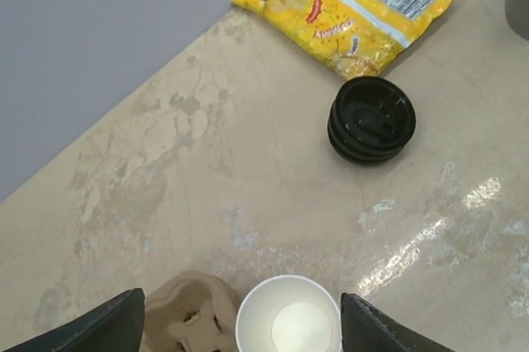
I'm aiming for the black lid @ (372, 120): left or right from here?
Right.
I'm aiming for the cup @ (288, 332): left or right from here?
Right.
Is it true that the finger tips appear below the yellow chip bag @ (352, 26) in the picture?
Yes.
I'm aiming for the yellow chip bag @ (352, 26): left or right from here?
Right.
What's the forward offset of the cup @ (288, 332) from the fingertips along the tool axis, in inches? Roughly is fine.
4 inches.
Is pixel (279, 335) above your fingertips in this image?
No.
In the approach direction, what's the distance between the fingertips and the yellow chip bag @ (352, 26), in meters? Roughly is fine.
0.42 meters.
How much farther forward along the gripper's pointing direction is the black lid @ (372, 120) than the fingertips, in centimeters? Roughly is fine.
30 centimeters.
